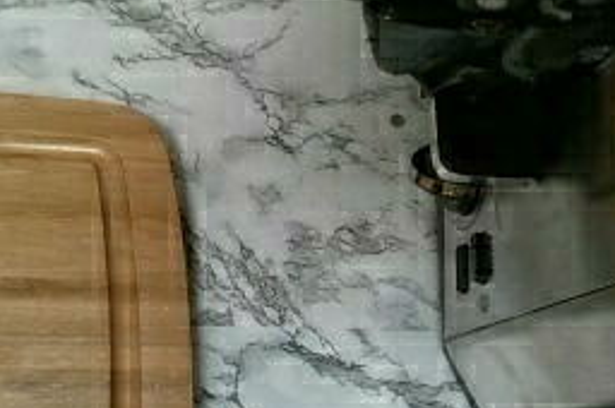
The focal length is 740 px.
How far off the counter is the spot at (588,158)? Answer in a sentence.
Its height is 12.2 cm.
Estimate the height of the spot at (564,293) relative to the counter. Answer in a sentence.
Its height is 10.5 cm.
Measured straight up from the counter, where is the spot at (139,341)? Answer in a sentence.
Its height is 1.8 cm.
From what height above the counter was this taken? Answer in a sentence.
The camera is at 27.1 cm.
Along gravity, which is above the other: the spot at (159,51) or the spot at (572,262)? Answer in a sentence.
The spot at (572,262) is higher.
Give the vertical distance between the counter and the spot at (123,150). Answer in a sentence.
Its height is 1.9 cm.
